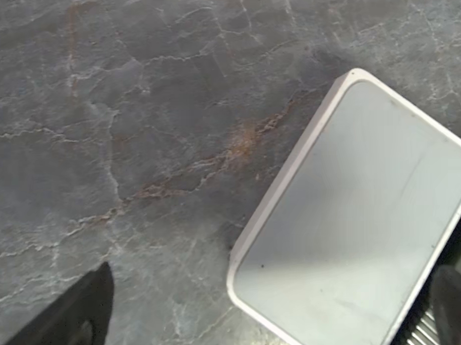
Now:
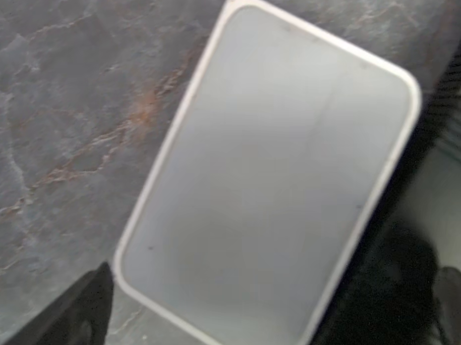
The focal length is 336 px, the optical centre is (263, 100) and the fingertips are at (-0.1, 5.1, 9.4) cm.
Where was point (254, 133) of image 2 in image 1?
[358, 180]
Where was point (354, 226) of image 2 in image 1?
[428, 261]
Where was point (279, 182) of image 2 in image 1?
[375, 221]
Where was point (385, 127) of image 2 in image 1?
[456, 189]
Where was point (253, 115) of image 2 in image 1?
[360, 165]
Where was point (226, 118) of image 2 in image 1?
[338, 165]
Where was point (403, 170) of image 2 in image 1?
out of view
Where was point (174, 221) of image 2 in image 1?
[285, 245]
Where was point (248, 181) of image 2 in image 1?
[350, 218]
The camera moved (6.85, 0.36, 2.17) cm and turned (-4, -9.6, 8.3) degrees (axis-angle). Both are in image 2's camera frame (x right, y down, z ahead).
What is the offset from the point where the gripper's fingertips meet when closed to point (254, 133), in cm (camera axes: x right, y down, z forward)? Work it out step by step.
Same point in image 1: (358, 180)
Lens distortion: small
Without the rotation = (358, 180) rotated by (4, 9.6, -8.3) degrees = (430, 141)
Shift in x = 430 − 254 = 176 px
Pixels from centre = 430 − 263 = 167 px
Depth = (focal length × move right − pixels from centre × move ahead) ÷ shift = (336 × 6.85 − 167 × 2.17) ÷ 176 = (2301.6 − 362.39) ÷ 176 = 1939.21 ÷ 176 = 11.0 cm
Right of the camera = (x − centre x) × depth ÷ focal length = (254 − 263) × 11.0 ÷ 336 = -0.3 cm
Down from the camera = (y − centre y) × depth ÷ focal length = (133 − 100) × 11.0 ÷ 336 = 1.1 cm
Offset = (right, down, depth) − fingertips = (-0.3, 1.1, 11.0) − (-0.1, 5.1, 9.4) = (-0.2, -4.0, 1.6) cm
Between the fingers? no
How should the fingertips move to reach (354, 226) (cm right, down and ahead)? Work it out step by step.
Same point in image 1: (428, 261)
Lens distortion: small
Without the rotation = (428, 261) rotated by (4, 9.6, -8.3) degrees = (521, 217)
Shift in x = 521 − 354 = 167 px
Pixels from centre = 521 − 263 = 258 px
Depth = (focal length × move right − pixels from centre × move ahead) ÷ shift = (336 × 6.85 − 258 × 2.17) ÷ 167 = (2301.6 − 559.86) ÷ 167 = 1741.74 ÷ 167 = 10.4 cm
Right of the camera ≈ 2.8 cm
Down from the camera ≈ 3.7 cm
Offset = (right, down, depth) − fingertips = (2.8, 3.7, 10.4) − (-0.1, 5.1, 9.4) = (2.9, -1.4, 1.0) cm
Between the fingers? maybe
